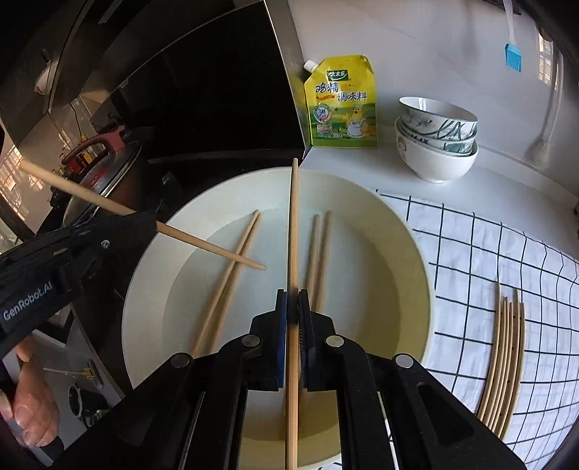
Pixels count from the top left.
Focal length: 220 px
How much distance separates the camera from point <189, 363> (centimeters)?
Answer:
approx. 6.4 centimeters
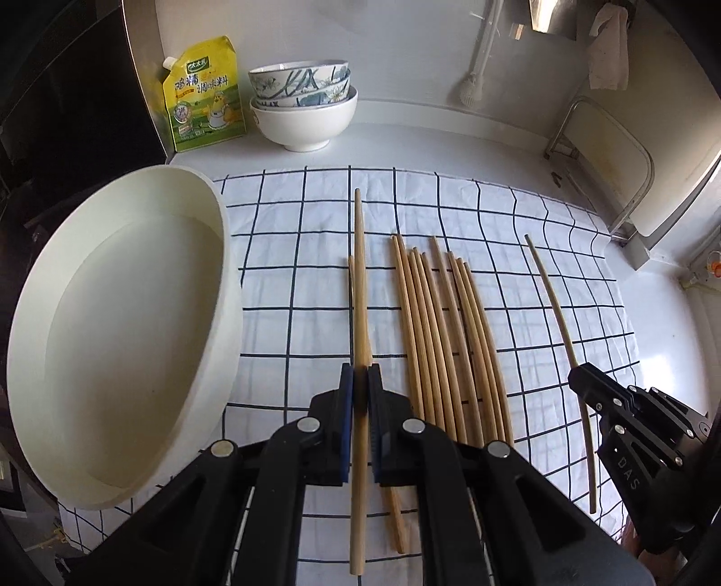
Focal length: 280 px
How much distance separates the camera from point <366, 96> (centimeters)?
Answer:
approx. 33.6 centimeters
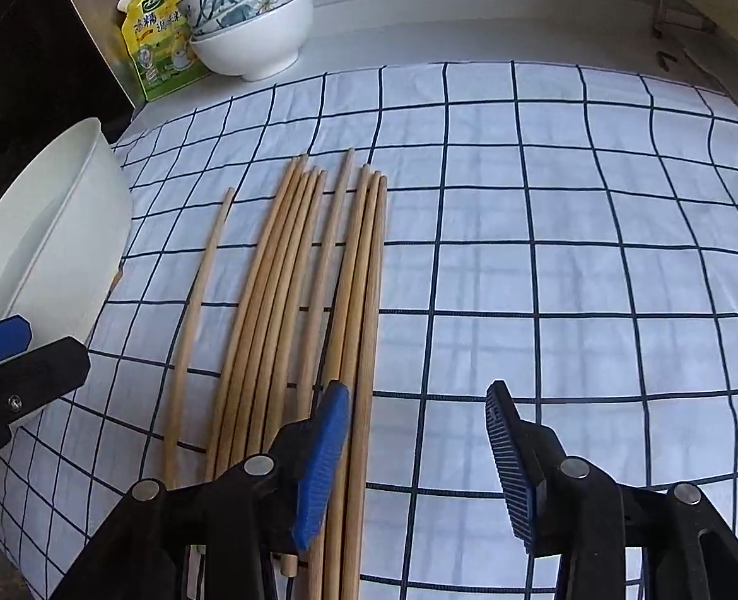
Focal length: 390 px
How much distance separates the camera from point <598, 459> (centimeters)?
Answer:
approx. 12.2 centimeters
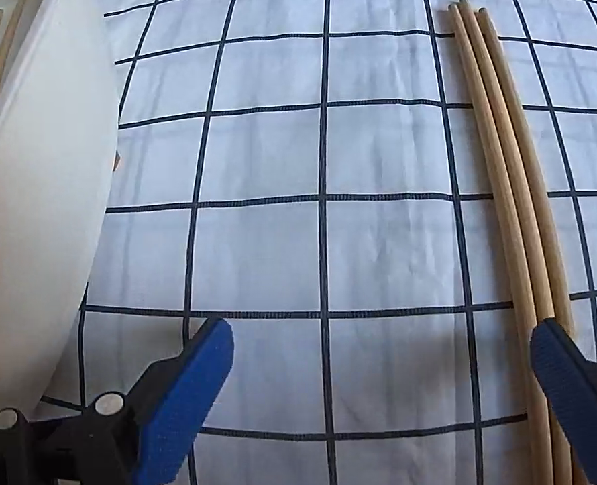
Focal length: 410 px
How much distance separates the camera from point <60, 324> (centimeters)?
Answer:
approx. 12.1 centimeters
